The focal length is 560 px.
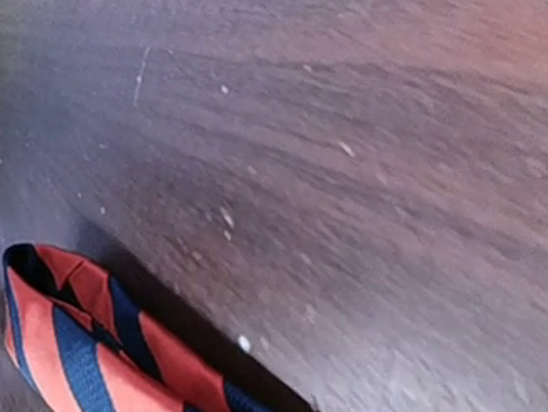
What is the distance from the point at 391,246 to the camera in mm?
90

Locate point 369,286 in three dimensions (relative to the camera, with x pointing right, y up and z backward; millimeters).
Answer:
(16, -13, -92)

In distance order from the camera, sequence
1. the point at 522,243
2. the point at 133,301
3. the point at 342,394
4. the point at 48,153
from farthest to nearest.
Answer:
the point at 48,153 → the point at 133,301 → the point at 342,394 → the point at 522,243

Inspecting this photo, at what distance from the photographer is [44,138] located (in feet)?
0.757

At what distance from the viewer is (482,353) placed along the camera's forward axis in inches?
2.96

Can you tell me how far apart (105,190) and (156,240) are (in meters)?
0.039

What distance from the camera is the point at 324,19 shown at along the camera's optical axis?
10.6 cm

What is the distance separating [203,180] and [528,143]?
0.258 feet

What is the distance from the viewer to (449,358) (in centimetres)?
7.9

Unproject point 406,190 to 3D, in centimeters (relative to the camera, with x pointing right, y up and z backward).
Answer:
(2.1, 0.3, -8.9)

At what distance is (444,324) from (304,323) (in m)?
0.030

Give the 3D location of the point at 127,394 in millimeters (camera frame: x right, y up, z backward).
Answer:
(-31, -40, -113)

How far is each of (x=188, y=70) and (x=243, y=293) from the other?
0.061m

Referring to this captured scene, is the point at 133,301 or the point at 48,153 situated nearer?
the point at 133,301

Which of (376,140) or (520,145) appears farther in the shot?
(376,140)

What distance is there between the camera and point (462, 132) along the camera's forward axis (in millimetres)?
82

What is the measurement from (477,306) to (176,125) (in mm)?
94

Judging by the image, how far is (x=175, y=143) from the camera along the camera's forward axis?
0.472 feet

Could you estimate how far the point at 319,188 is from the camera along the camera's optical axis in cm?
10.3

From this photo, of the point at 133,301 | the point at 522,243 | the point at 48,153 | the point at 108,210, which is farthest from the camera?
the point at 48,153

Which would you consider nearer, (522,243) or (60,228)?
(522,243)

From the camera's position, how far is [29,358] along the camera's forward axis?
0.145 metres

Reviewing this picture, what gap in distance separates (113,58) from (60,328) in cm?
9.3
